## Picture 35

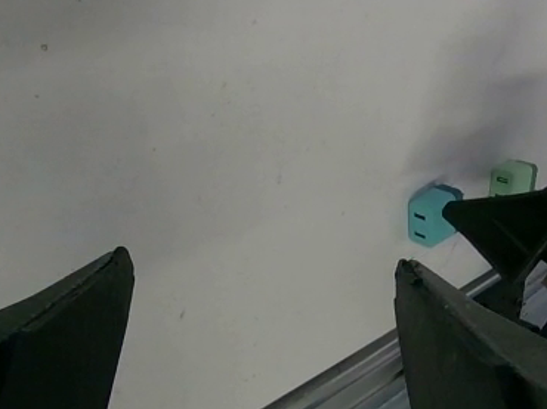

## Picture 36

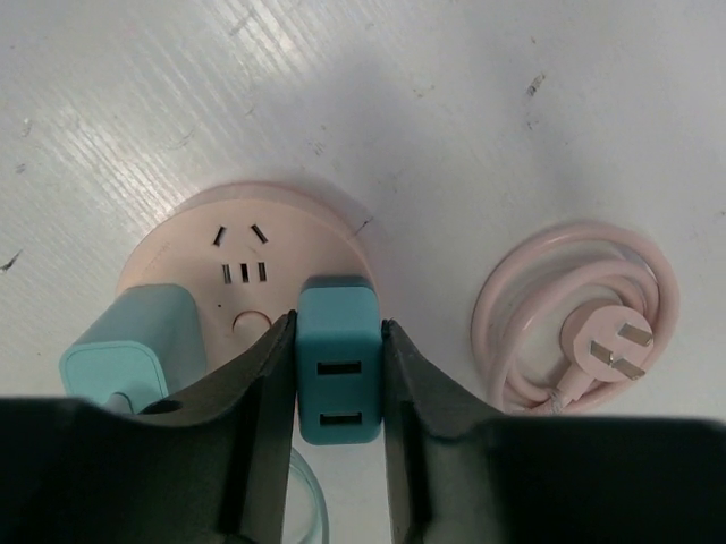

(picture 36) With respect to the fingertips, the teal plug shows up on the left side of the frame.
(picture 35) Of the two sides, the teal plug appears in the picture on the right.
